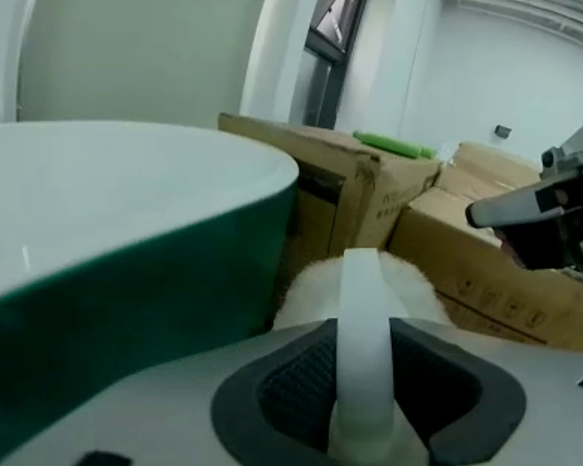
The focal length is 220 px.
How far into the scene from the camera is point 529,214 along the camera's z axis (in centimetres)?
12.2

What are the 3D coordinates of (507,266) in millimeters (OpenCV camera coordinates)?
(398, 76, 301)

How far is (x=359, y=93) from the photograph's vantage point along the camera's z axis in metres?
1.340

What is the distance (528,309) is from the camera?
0.935 ft

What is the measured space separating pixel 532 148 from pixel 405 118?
1.604 meters

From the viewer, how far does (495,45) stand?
4.507ft

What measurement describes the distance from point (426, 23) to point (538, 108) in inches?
64.36

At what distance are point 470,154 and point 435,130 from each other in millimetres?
2194

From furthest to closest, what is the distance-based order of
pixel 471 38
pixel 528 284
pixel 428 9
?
pixel 471 38
pixel 428 9
pixel 528 284

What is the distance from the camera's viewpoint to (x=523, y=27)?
1049 millimetres

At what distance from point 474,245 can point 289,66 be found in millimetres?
867

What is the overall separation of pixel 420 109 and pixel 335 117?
160.6 cm

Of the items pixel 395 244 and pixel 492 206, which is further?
pixel 395 244

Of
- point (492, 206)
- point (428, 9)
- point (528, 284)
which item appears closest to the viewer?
point (492, 206)

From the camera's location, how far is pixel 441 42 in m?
1.758

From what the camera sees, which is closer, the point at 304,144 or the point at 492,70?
the point at 304,144

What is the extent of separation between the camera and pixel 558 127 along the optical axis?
47.99 inches

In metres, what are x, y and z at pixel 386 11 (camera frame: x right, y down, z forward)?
(0.531, -1.503, 1.018)

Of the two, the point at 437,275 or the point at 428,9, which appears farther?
the point at 428,9

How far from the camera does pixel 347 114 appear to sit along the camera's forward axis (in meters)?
1.445

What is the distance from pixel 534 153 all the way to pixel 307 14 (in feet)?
9.251

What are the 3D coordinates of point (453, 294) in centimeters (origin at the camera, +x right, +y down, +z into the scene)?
(33.2, 14.1, 39.0)

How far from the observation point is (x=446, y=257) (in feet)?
1.261
